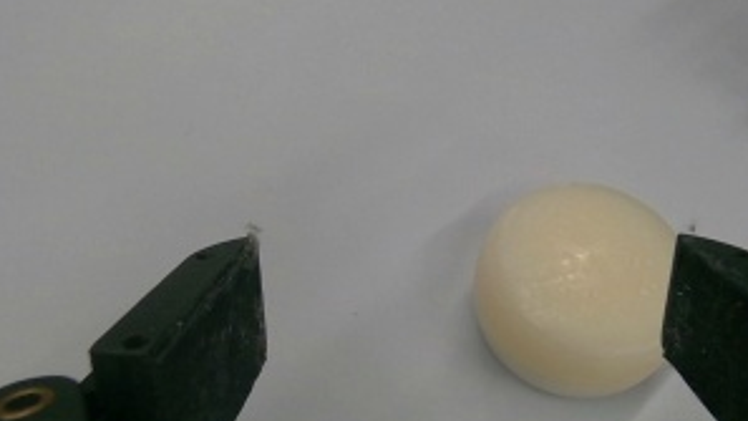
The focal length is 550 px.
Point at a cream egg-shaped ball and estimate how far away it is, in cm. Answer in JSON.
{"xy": [572, 271], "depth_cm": 15.9}
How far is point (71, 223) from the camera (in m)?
0.204
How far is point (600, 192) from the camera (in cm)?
17.6
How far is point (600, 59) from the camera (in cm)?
27.1
